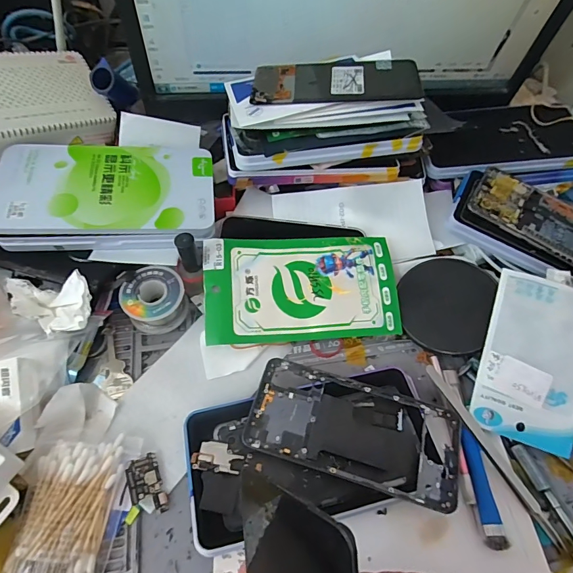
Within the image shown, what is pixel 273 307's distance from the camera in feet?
1.161

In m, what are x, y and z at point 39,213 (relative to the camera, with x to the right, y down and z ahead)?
(-0.211, -0.062, 0.328)

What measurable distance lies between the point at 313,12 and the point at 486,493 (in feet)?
1.439

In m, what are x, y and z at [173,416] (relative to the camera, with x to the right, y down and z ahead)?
(-0.093, 0.107, 0.316)

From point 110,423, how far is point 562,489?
366 mm

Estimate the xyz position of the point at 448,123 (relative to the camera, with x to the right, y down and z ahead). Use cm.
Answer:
(16.7, -16.9, 39.6)

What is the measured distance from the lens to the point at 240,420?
30.7 cm

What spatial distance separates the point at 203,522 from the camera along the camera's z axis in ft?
0.865

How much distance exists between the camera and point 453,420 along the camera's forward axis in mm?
305

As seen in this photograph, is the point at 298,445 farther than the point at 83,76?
No

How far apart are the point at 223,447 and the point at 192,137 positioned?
1.011 ft

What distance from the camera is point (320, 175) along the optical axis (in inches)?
15.45

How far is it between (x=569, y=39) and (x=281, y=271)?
55.7 centimetres

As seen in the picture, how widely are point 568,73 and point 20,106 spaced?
70.8 centimetres

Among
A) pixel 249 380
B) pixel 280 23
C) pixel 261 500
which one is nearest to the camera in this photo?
pixel 261 500

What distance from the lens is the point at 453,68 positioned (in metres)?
0.428

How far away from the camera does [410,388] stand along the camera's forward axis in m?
0.323

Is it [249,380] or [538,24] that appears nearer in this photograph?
[249,380]

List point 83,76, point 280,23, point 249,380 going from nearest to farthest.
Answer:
point 249,380
point 280,23
point 83,76

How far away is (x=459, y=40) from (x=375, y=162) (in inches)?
6.06

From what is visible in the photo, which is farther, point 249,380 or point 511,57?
point 511,57

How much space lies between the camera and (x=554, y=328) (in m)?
0.328

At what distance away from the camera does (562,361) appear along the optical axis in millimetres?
321
